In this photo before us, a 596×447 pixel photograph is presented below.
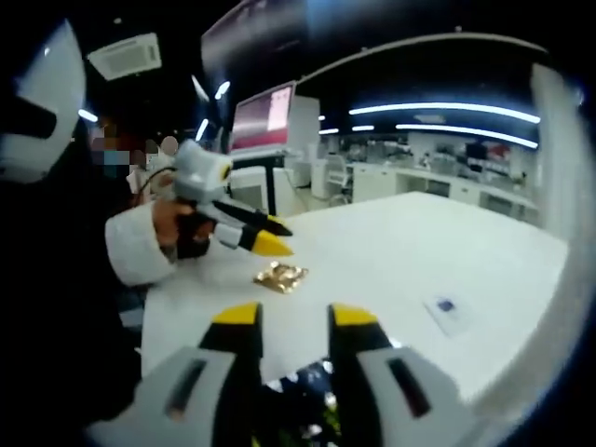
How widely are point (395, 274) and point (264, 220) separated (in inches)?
8.67

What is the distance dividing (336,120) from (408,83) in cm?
239.2

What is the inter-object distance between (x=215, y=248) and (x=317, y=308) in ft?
0.826

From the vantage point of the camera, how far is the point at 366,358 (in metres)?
0.054

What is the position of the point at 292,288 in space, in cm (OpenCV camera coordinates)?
(-0.5, 9.1, 25.6)

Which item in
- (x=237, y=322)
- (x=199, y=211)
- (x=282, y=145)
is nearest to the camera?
(x=237, y=322)

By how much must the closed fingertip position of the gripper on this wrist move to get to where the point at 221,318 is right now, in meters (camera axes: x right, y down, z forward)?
(-0.050, -0.005, -0.041)

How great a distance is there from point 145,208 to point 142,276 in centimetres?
9.7

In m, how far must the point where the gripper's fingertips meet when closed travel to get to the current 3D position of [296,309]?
0.101

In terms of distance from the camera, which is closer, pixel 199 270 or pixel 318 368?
pixel 318 368

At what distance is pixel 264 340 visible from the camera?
17.1cm

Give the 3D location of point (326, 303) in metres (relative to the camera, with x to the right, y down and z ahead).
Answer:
(0.037, 0.101, 0.225)

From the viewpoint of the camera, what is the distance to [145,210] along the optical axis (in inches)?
8.41

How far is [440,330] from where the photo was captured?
0.492ft

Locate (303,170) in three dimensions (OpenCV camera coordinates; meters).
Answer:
(0.155, -1.225, 4.621)

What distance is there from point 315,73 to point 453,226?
4028mm

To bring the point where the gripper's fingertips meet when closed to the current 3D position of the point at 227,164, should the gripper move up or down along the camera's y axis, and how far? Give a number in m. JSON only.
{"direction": "up", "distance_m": 0.134}

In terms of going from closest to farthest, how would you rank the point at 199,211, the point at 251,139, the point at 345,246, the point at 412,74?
the point at 199,211, the point at 345,246, the point at 251,139, the point at 412,74

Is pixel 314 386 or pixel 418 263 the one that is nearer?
pixel 314 386

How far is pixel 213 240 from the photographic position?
40.9 cm

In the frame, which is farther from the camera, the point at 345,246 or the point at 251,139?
the point at 251,139

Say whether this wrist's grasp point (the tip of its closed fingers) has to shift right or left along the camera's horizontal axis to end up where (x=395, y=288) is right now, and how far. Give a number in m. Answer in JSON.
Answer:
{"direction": "right", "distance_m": 0.126}

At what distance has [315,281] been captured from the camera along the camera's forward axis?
268 mm

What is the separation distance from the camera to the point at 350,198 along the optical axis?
10.790 feet

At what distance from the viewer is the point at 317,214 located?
1.871 feet

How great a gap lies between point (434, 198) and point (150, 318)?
107.2 centimetres

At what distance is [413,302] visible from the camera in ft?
0.668
